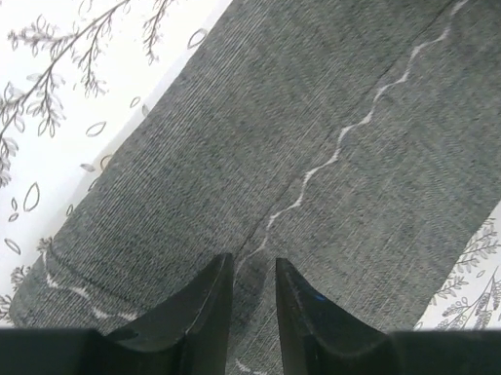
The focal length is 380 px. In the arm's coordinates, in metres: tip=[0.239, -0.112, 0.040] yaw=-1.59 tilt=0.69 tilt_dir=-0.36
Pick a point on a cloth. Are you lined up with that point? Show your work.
Cloth: at (345, 130)
Going straight down, the gripper lands at: (245, 254)
Offset right in the picture ≈ 0.043 m
Offset up in the picture ≈ 0.051 m
Picture right, in the arm's axes = (cos(yaw), sin(yaw)) = (cos(-1.59), sin(-1.59)) = (-0.019, -1.000)
Picture up, in the arm's axes = (-sin(yaw), cos(yaw)) = (1.000, -0.019)
Move = offset right × picture right + offset up × picture up = 0.043 × (-0.019, -1.000) + 0.051 × (1.000, -0.019) = (0.050, -0.044) m
New position = tip + move = (0.239, -0.112) + (0.050, -0.044) = (0.289, -0.156) m
Length of the move = √(0.050² + (-0.044)²) = 0.067 m
Lined up (within 0.02 m)? 0.067 ≥ 0.02, so no
